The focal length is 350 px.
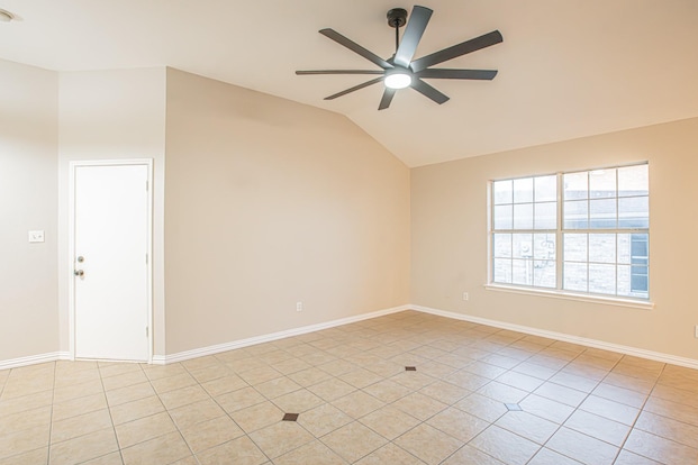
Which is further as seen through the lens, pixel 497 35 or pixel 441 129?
pixel 441 129

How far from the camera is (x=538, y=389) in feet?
10.1

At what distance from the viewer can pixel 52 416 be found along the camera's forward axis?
2613mm

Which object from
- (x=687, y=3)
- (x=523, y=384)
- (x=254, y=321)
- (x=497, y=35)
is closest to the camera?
(x=497, y=35)

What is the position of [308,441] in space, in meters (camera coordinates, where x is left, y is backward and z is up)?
(0.27, -2.31, -1.38)

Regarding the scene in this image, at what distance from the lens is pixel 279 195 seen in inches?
176

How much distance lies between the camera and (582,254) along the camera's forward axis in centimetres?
438

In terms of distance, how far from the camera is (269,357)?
3.83 metres

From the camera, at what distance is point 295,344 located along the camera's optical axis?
4276 millimetres

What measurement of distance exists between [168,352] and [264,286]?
1228 mm

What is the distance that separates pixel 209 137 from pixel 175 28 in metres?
1.17

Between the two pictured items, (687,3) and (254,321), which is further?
(254,321)

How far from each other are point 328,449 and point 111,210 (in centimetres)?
320

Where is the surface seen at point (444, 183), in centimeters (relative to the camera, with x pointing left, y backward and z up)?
(-153, -562, 79)

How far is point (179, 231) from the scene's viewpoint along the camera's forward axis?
373 centimetres

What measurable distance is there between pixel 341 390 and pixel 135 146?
317 cm

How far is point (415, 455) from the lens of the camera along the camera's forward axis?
7.13 ft

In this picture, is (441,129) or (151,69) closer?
(151,69)

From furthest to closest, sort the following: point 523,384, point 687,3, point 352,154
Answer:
1. point 352,154
2. point 523,384
3. point 687,3

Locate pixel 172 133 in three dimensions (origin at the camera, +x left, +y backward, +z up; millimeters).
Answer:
(1845, -3665, 1040)

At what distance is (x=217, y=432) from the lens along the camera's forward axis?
2.41 m

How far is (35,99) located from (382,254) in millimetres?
4635

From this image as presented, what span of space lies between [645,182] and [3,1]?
239 inches
